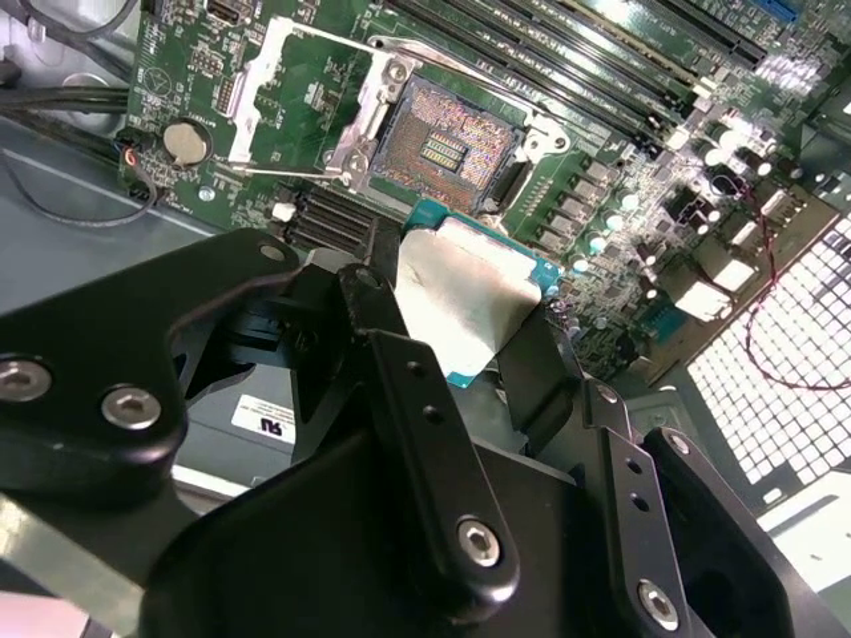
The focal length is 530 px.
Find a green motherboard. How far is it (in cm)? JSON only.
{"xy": [541, 149], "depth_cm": 24.8}
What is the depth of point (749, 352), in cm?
24.6
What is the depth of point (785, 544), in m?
0.20
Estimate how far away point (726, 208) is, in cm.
26.3
